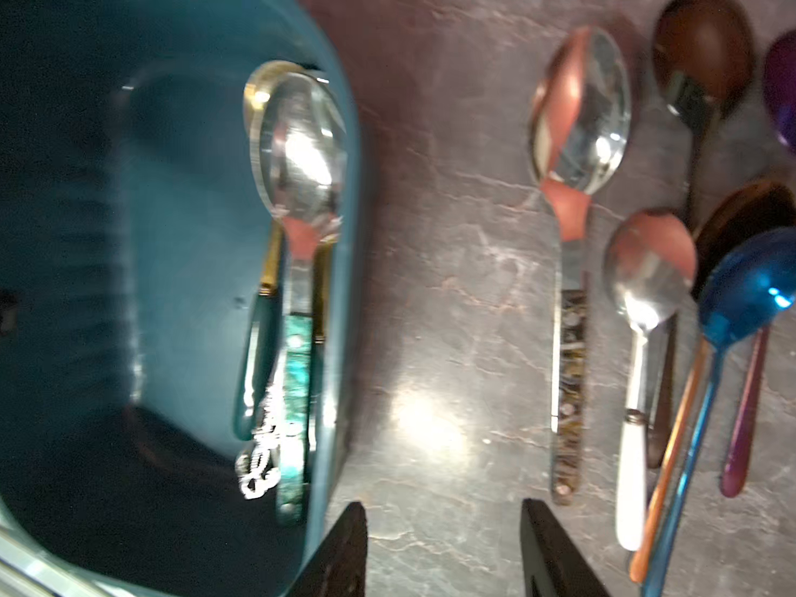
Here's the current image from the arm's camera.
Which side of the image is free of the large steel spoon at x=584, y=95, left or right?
left
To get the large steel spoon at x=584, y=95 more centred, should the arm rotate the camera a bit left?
no
